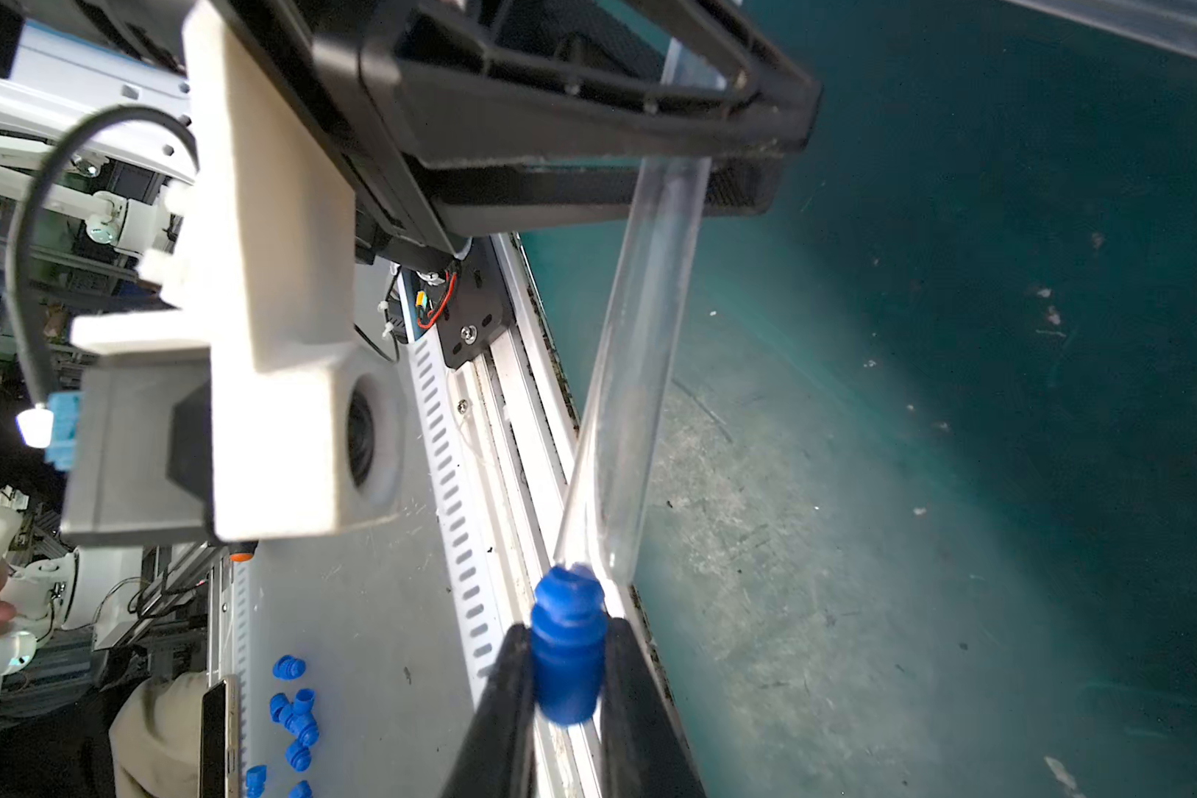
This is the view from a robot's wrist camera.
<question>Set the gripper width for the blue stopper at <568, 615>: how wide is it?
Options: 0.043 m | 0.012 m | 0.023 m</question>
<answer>0.012 m</answer>
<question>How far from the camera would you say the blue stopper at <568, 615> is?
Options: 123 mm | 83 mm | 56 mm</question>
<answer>83 mm</answer>
